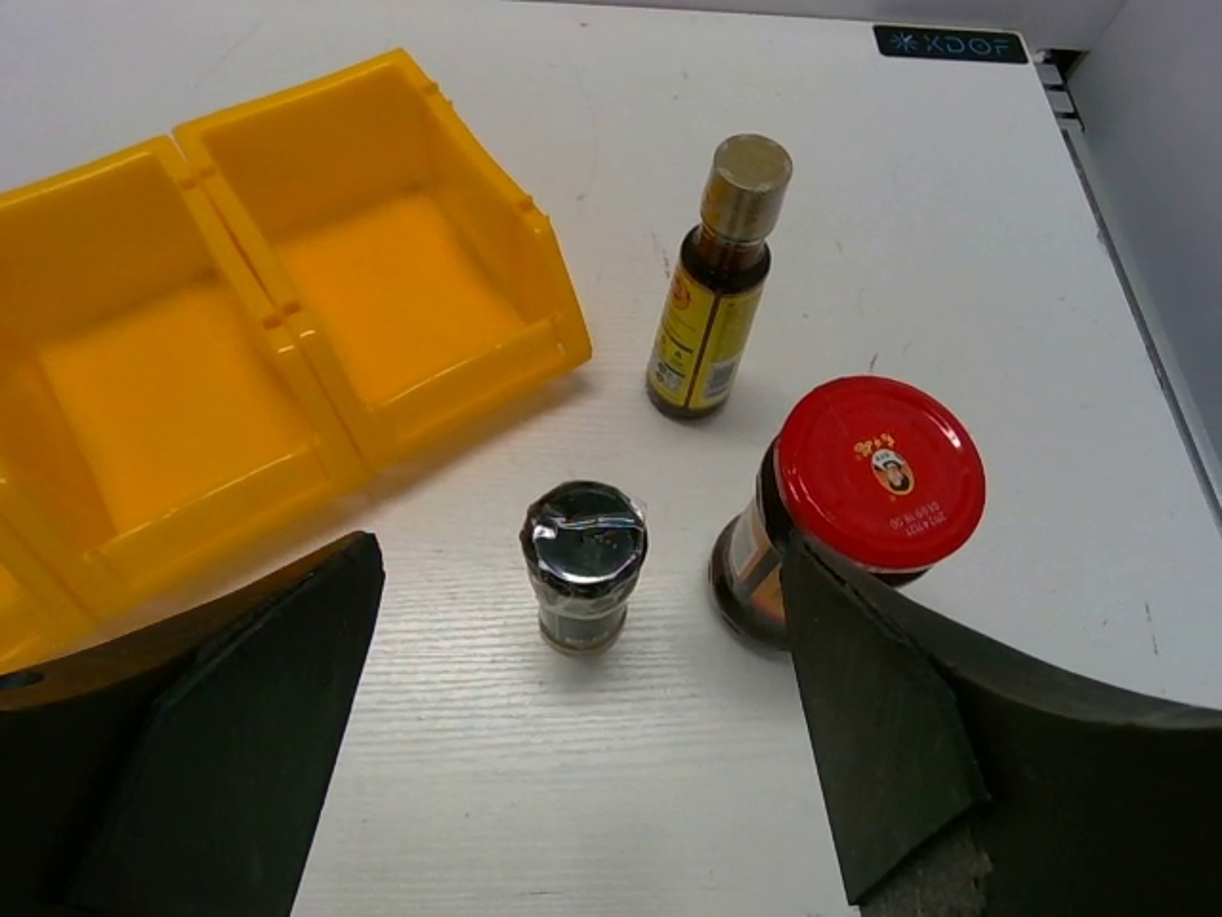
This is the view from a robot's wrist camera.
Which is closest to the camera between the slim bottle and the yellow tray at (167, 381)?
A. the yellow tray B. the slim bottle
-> B
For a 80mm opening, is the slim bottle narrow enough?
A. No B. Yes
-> B
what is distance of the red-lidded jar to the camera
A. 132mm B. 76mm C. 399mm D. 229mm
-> D
